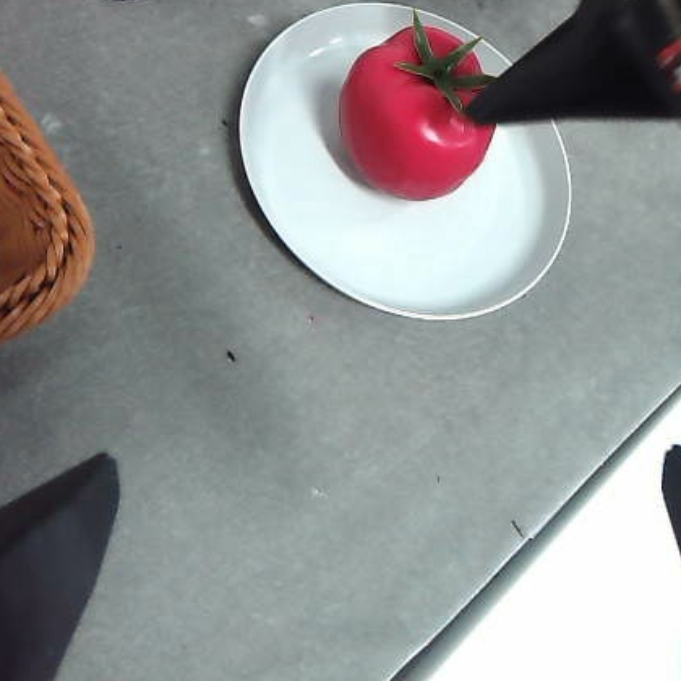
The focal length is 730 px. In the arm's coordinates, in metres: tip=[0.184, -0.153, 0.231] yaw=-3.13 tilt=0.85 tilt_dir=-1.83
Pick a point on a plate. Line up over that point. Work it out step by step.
Plate: at (351, 227)
Where the gripper would land: (246, 580)
Offset right in the image ≈ 0.038 m
Offset up in the image ≈ 0.169 m
Image right, in the arm's axes = (cos(yaw), sin(yaw)) = (cos(-3.13), sin(-3.13)) = (-1.000, -0.012)
Image up, in the arm's axes = (-sin(yaw), cos(yaw)) = (0.012, -1.000)
Move = offset right × image right + offset up × image up = 0.038 × (-1.000, -0.012) + 0.169 × (0.012, -1.000) = (-0.036, -0.169) m
New position = tip + move = (0.184, -0.153) + (-0.036, -0.169) = (0.148, -0.322) m
Distance to move = √((-0.036)² + (-0.169)²) = 0.173 m
Lined up before moving (within 0.02 m)? 0.173 ≥ 0.02, so no
